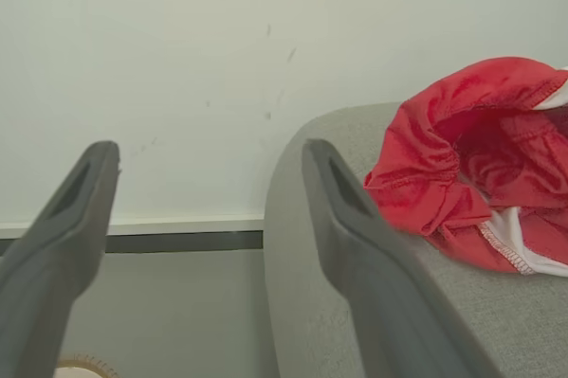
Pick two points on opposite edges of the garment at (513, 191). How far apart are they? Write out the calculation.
Real size: about 13.4 cm
Endpoints: (510, 271), (520, 57)
Apparent size = sqrt((520 - 510)^2 + (271 - 57)^2) = 214 px
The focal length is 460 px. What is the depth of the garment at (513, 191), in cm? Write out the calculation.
Distance from the camera = focal length * real size / apparent size = 460 * 13.4 / 214 = 28.8 cm
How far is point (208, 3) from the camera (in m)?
0.606
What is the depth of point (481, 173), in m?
0.326
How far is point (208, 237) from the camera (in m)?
0.775
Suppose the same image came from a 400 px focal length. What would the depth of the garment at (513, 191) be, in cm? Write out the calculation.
Distance from the camera = focal length * real size / apparent size = 400 * 13.4 / 214 = 25.0 cm
